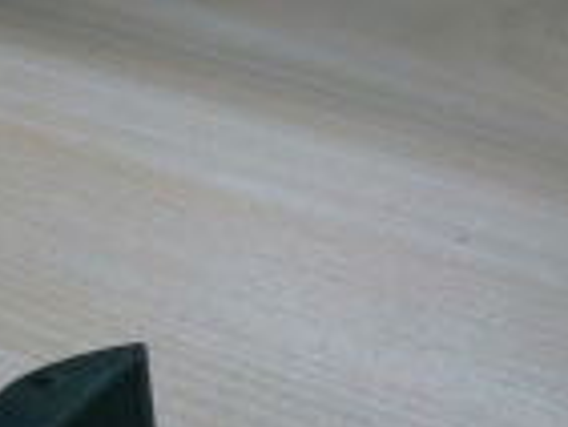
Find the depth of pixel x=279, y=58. About 19.7 centimeters from the camera.
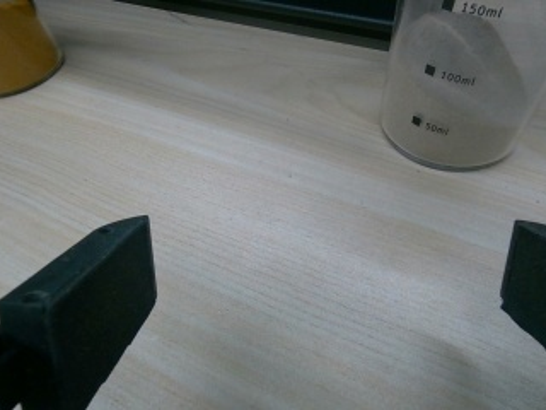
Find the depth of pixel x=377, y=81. About 18.7 centimeters from the camera.
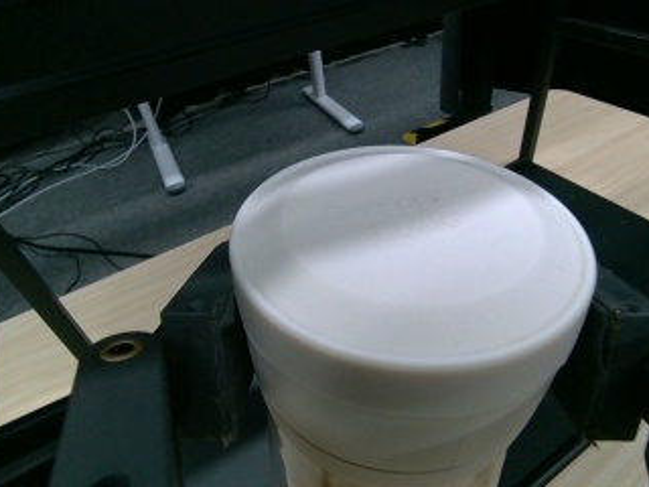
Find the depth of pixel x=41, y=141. About 190.0 centimeters from the camera.
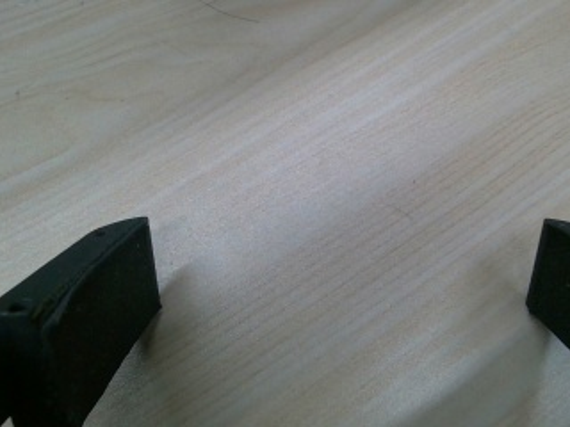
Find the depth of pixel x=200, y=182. About 11.4 centimeters from the camera.
